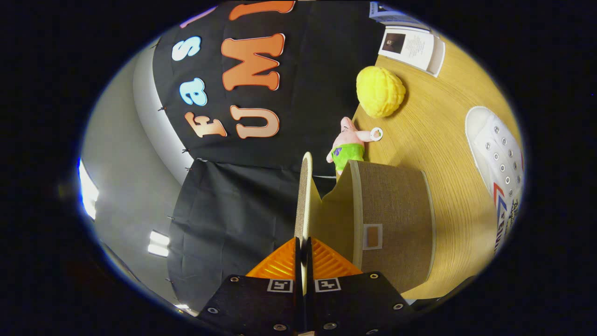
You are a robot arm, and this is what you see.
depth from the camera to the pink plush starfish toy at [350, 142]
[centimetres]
That's 49.8 centimetres.
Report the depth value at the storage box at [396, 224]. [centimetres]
About 17.8 centimetres.
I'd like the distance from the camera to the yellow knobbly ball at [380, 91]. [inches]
That's 10.9 inches.
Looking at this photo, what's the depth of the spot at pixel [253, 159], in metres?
Somewhere near 1.294 metres.
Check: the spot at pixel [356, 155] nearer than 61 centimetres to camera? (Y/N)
Y
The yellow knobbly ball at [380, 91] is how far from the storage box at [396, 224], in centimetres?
roughly 32.5 centimetres
